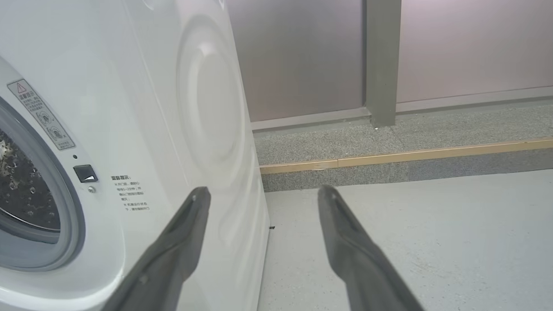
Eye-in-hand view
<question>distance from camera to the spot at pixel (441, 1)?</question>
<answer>Around 103.3 cm</answer>
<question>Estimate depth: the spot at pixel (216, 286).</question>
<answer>Around 40.7 cm</answer>
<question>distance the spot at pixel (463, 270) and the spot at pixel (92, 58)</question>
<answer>Around 81.4 cm</answer>
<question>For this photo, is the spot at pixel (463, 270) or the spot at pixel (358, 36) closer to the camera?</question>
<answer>The spot at pixel (463, 270)</answer>
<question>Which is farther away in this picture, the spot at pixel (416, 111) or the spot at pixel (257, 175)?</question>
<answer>The spot at pixel (416, 111)</answer>
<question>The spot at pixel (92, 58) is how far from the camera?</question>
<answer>Around 22.8 cm</answer>
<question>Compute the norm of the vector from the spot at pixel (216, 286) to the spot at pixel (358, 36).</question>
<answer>Around 109.2 cm</answer>
